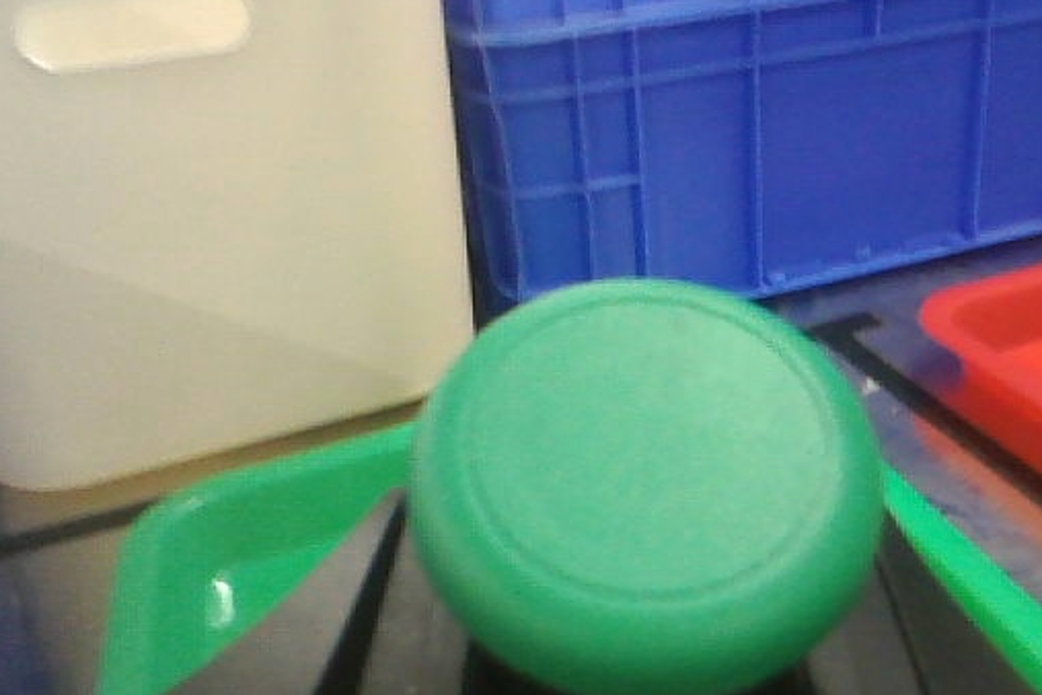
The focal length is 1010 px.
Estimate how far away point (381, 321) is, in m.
0.461
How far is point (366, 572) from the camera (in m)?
0.090
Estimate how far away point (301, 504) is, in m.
0.390
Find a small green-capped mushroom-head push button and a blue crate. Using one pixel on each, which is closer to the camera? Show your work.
Small green-capped mushroom-head push button: pixel (644, 482), depth ≈ 7.6 cm
Blue crate: pixel (777, 144), depth ≈ 53.0 cm
Depths: 7.6 < 53.0
Closer to the camera: small green-capped mushroom-head push button
